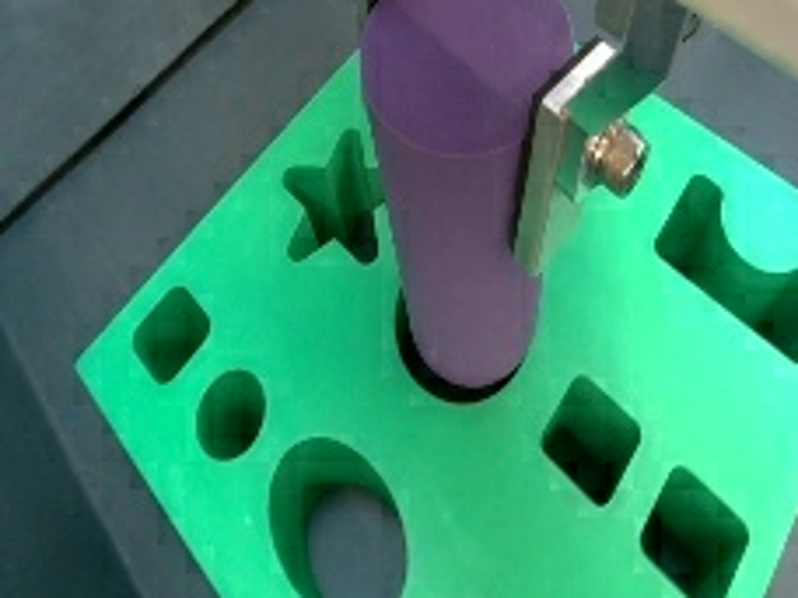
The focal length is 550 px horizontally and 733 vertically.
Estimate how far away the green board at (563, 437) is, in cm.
19.6
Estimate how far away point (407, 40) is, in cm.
12.6
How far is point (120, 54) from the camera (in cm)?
32.9
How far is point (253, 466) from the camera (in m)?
0.194
